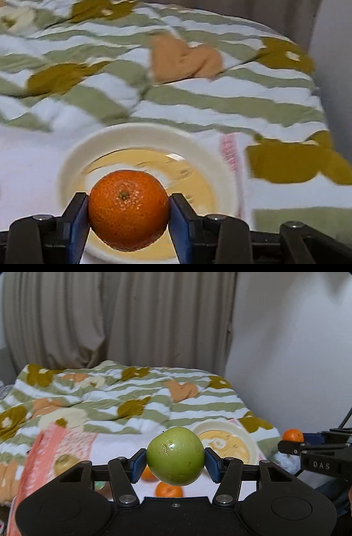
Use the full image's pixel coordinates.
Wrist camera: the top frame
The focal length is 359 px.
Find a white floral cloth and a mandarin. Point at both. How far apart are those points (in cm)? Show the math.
White floral cloth: pixel (25, 157), depth ≈ 45.3 cm
Mandarin: pixel (127, 209), depth ≈ 12.9 cm
Offset in the image plane ≈ 13.4 cm
Depth offset = 45.3 - 12.9 = 32.4 cm
Total distance = √(offset in the image plane² + depth offset²) = √(13.4² + 32.4²) = 35.1 cm
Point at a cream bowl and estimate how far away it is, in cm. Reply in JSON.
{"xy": [205, 161], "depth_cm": 43.3}
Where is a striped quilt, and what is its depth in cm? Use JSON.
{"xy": [73, 52], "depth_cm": 101.7}
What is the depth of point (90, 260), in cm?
34.4
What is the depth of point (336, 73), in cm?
107.5
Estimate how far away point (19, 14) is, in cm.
118.0
